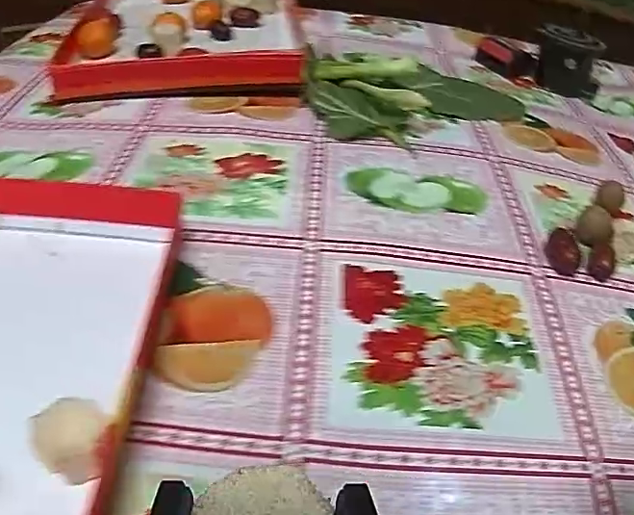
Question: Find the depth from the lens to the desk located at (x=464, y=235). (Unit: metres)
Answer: ~0.321 m

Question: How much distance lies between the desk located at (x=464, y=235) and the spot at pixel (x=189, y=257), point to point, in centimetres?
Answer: ~14.8 cm

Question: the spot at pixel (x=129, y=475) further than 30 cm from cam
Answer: no

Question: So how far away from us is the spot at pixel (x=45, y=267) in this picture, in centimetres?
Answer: ~26.3 cm

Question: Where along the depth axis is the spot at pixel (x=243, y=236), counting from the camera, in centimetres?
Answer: ~30.3 cm

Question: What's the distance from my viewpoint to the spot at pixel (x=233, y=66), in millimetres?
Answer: ~427 mm

